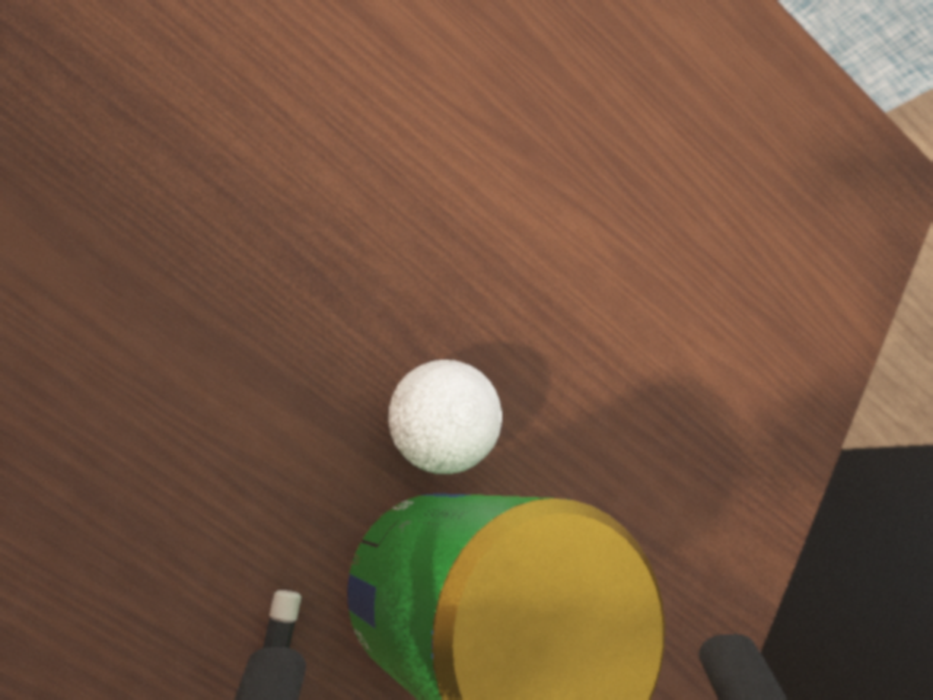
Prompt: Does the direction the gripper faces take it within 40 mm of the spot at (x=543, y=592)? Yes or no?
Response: yes

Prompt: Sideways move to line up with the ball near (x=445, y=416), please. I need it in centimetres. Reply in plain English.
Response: Relative to the jaws, the side-to-side position of the ball near (x=445, y=416) is 1.3 cm left.

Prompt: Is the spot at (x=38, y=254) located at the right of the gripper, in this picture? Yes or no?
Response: no

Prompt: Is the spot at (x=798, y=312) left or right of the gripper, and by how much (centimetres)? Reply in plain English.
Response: Measured left/right from the fingertips, the spot at (x=798, y=312) sits 18.6 cm right.

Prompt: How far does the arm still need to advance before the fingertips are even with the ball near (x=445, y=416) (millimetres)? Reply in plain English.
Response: For the fingertips to be even with the ball near (x=445, y=416), the arm must advance 112 mm.

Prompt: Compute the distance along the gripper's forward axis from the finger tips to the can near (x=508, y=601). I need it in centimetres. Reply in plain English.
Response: The forward distance from the fingertips along the gripper's axis to the can near (x=508, y=601) is 2.9 cm.

